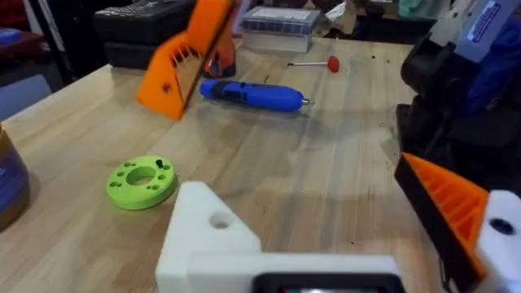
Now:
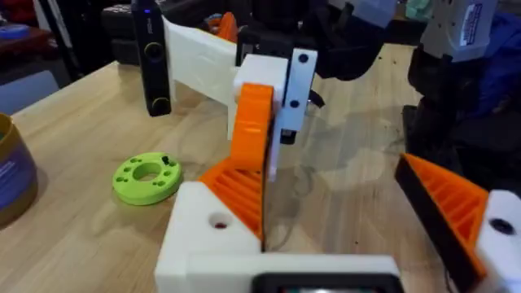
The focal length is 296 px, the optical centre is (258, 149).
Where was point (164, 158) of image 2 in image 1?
[158, 161]
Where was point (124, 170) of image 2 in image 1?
[118, 175]
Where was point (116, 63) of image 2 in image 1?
[109, 66]
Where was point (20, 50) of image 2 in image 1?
[12, 54]
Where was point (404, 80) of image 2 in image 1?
[397, 79]
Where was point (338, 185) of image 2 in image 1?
[333, 185]
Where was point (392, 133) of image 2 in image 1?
[387, 133]
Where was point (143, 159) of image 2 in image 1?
[137, 163]
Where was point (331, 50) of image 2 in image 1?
moved
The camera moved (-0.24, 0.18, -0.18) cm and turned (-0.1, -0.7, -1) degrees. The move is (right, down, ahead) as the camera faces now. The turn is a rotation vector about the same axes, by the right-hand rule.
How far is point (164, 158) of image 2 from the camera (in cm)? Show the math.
Match in image 1: (158, 161)
Lens distortion: small
Without the rotation = (158, 161) rotated by (0.1, 0.7, 1) degrees = (162, 159)
Parallax in x = 162 - 164 = -2 px, too small to triangulate
Estimated depth ~ 41.0 cm
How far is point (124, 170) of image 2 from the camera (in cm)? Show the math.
Match in image 1: (118, 175)
Lens distortion: small
Without the rotation = (118, 175) rotated by (0.1, 0.7, 1) degrees = (122, 172)
Parallax in x = 122 - 124 = -2 px, too small to triangulate
Estimated depth ~ 40.3 cm
